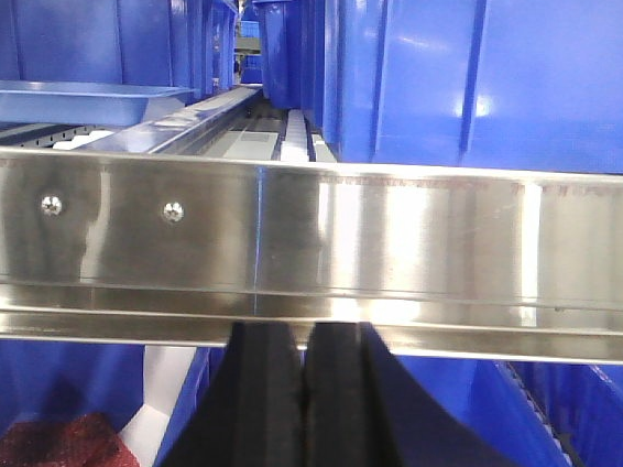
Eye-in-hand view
How far is the surface at <345, 41> from me, looking through this camera?
Depth: 13 inches.

Camera distance of the surface at <26, 360>?
About 35 inches.

How much distance separates the camera from the surface at <62, 458>?
Approximately 32 inches.

Using depth, how far is the surface at <262, 355> from the surface at <102, 388>?
Looks like 36 inches.

Of the surface at <262, 355> and the surface at <133, 195>, which has the smaller depth?
The surface at <262, 355> is the nearer one.

Let me know the depth of the surface at <102, 388>.
Somewhere near 36 inches.

